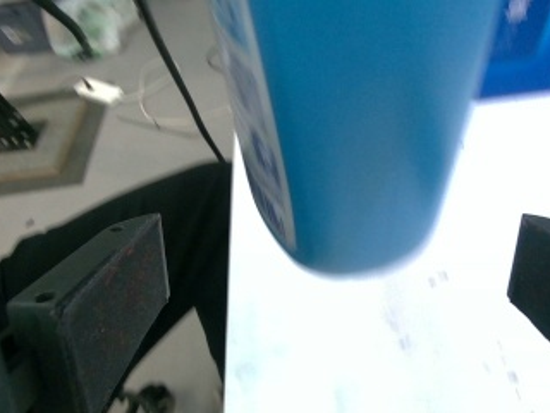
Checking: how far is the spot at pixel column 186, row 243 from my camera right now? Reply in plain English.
Close to 45.5 cm.
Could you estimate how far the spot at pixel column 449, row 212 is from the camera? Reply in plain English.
I'd say 30.3 cm.
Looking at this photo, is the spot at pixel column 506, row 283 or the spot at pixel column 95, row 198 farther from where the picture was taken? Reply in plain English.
It would be the spot at pixel column 95, row 198.
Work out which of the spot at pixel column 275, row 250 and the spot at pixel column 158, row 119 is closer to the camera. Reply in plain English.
It's the spot at pixel column 275, row 250.
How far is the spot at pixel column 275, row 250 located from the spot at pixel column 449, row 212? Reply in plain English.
About 14.9 cm apart.
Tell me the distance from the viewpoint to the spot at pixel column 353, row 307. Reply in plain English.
Depth: 27.0 cm.
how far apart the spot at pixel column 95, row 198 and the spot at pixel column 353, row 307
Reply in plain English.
About 127.0 cm.
